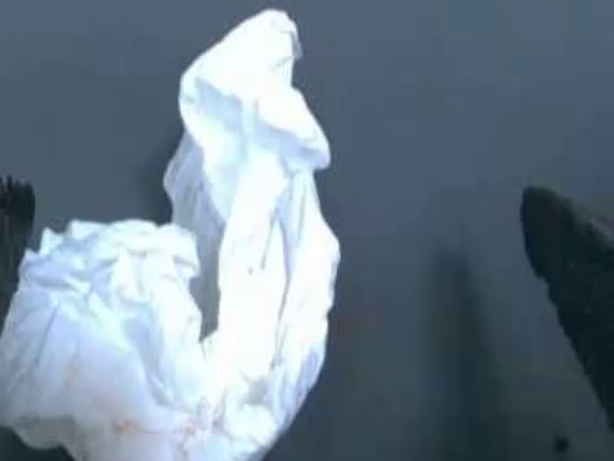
In this image, which is closer: the point at (49, 100) or the point at (214, 148)? the point at (214, 148)
Who is nearer to the camera, the point at (494, 423) or the point at (384, 159)? the point at (494, 423)
What distance separates the point at (347, 59) from the point at (494, 423), in mm? 87 millimeters
Camera-to-point at (569, 141) range, in mm? 178 millimeters
